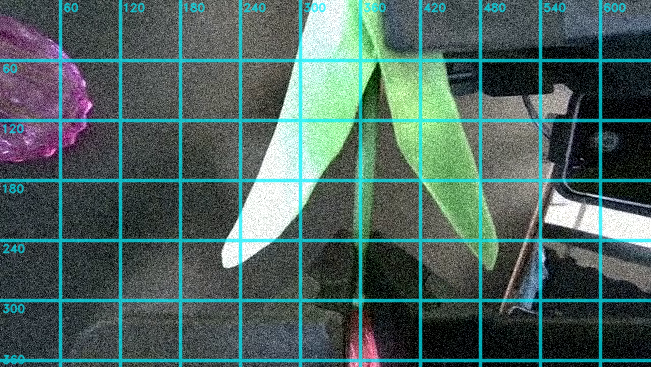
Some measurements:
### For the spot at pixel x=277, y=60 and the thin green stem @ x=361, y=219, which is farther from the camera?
the spot at pixel x=277, y=60

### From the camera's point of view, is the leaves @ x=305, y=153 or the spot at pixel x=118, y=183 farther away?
the spot at pixel x=118, y=183

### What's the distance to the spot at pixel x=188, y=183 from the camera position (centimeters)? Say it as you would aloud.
twenty-two centimetres

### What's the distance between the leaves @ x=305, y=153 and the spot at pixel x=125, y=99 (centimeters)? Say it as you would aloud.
seventeen centimetres

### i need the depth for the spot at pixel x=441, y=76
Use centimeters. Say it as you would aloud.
eight centimetres

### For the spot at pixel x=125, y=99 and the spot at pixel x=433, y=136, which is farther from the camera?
the spot at pixel x=125, y=99

